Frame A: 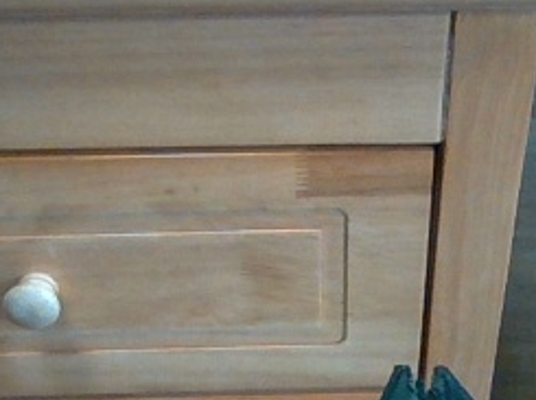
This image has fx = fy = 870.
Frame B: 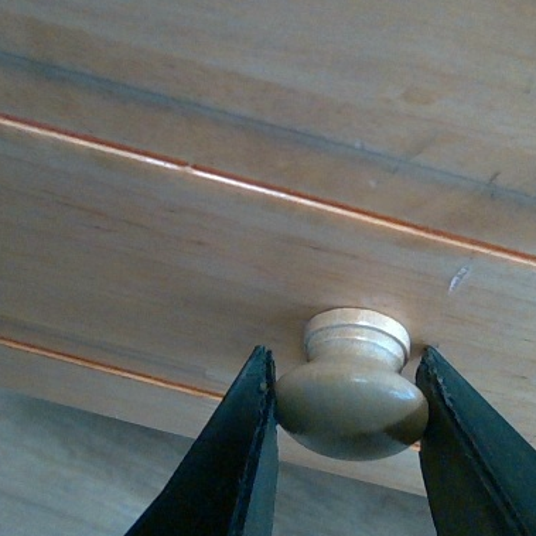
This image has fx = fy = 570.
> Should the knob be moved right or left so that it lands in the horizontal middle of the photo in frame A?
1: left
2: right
2
